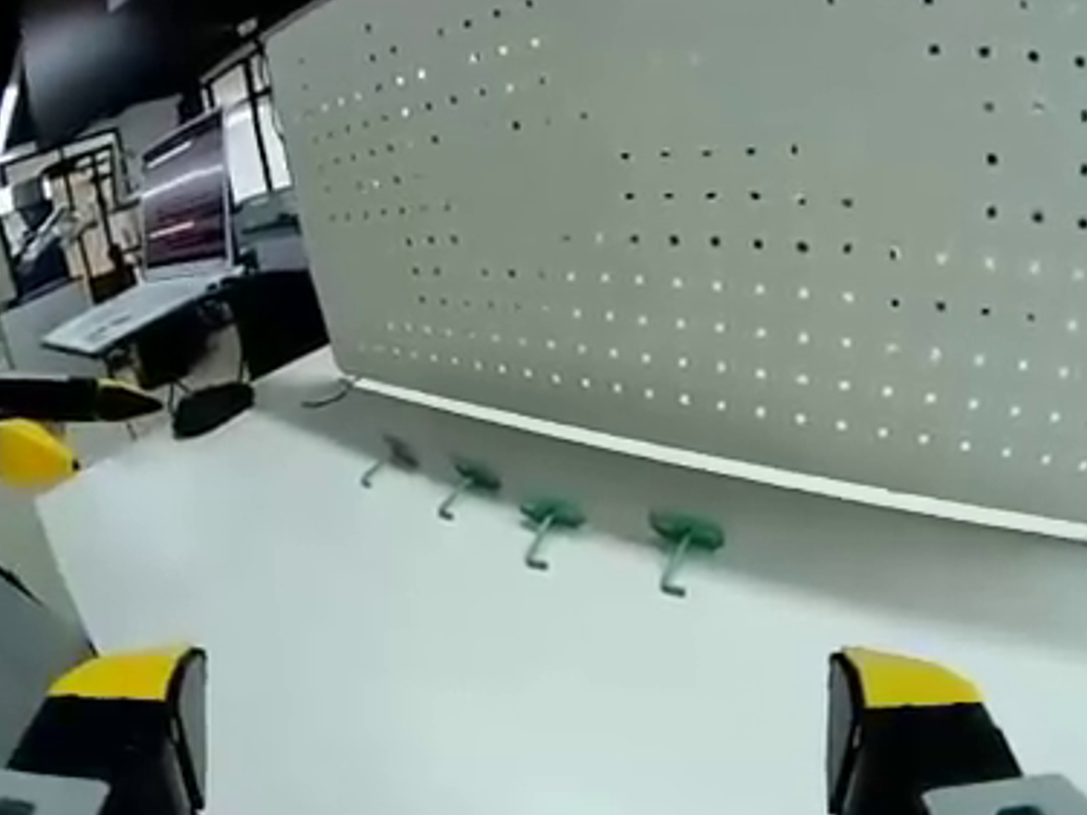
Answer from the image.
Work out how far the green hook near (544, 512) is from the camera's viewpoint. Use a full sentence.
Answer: The camera sees the green hook near (544, 512) at a depth of 36.6cm.
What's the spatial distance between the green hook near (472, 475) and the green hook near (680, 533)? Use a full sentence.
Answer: Between the green hook near (472, 475) and the green hook near (680, 533), the distance is 15.6cm.
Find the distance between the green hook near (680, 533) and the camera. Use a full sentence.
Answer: Looking through the camera, the green hook near (680, 533) is about 32.5cm away.
